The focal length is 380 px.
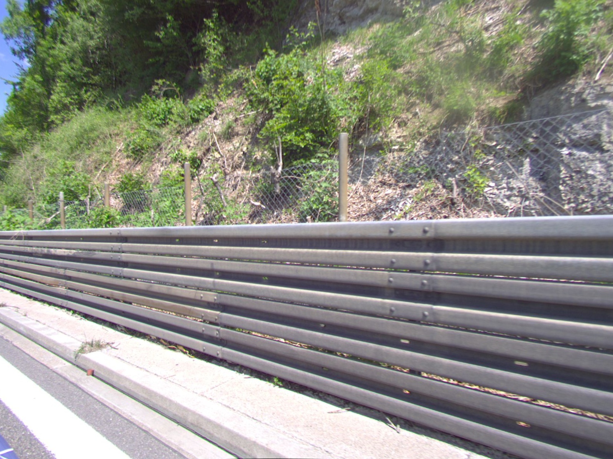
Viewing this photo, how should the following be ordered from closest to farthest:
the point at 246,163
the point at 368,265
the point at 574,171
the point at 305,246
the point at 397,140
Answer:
the point at 368,265, the point at 305,246, the point at 574,171, the point at 397,140, the point at 246,163

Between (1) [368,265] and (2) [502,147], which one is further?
(2) [502,147]

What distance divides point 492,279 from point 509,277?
0.08m

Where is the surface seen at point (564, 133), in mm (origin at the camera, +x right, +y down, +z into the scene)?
(3004, -1092, 4712)

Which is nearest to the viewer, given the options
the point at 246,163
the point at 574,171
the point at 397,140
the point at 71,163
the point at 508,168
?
the point at 574,171

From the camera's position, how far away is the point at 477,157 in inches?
213

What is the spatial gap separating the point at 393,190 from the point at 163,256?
3568 millimetres

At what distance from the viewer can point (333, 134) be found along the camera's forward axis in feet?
11.1

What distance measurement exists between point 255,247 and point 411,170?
140 inches

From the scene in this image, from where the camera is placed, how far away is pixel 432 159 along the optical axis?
19.4ft

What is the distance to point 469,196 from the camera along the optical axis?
17.6ft

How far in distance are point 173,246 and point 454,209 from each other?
3.71 meters

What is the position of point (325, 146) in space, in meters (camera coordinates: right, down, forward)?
(0.34, -1.50, 7.10)

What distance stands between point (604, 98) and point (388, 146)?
2.87 metres

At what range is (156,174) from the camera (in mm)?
10889

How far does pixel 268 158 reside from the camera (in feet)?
25.9

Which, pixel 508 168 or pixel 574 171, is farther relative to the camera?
pixel 508 168

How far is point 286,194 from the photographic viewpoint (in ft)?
24.1

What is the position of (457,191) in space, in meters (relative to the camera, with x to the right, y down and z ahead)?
(2.11, -0.52, 5.57)

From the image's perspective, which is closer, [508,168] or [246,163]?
[508,168]

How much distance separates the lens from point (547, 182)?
4.86 m

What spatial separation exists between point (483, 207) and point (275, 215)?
3374mm

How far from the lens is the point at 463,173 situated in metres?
5.50
